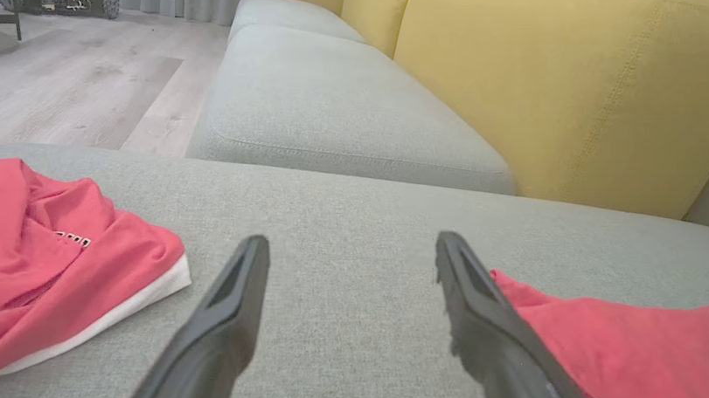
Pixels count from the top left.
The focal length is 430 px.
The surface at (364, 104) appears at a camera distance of 32 inches.
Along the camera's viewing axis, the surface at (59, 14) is 104 inches out.
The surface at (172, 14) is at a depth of 132 inches.
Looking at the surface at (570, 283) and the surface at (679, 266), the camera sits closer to the surface at (570, 283).
